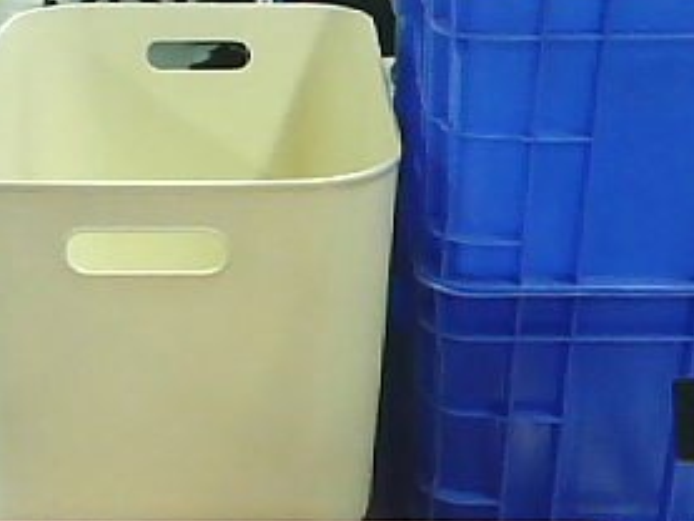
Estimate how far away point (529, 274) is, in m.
0.625
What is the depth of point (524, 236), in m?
0.618
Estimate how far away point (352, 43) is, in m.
0.886
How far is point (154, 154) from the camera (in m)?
0.936
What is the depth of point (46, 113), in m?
0.899
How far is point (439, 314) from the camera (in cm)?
64.7
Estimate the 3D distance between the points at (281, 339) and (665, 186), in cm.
20.5
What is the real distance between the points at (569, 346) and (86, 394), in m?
0.252
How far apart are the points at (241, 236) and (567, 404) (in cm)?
20.3
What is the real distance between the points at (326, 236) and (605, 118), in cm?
14.5
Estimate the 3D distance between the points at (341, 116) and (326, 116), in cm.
1.4
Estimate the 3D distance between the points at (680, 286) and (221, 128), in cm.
41.5
